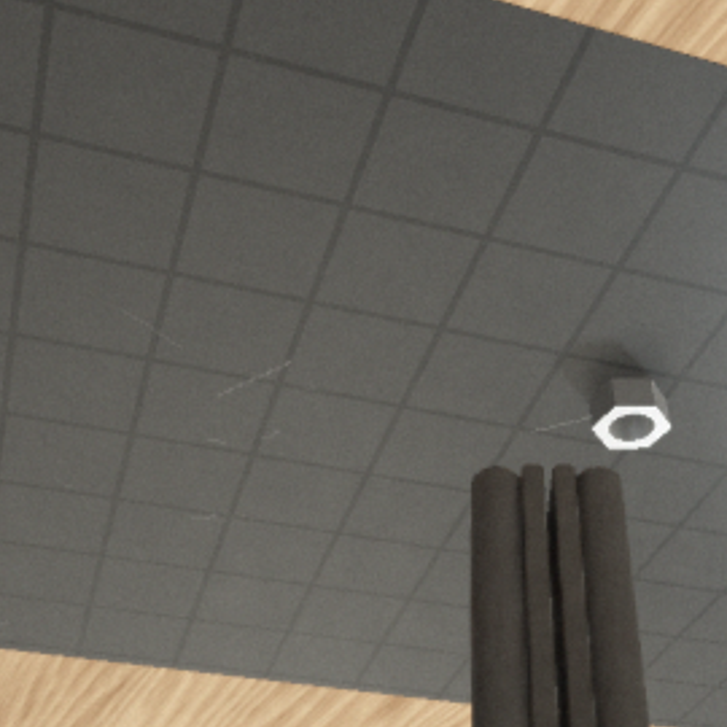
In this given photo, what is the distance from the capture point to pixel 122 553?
32.5cm

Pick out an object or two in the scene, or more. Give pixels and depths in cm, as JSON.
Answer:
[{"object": "nut", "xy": [628, 399], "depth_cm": 25.5}]

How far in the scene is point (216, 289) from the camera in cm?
24.1

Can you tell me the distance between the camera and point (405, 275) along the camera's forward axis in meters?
0.236

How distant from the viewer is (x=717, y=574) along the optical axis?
0.329m

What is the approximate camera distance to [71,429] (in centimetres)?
28.1

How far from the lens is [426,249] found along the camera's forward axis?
229mm

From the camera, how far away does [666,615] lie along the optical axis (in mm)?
349
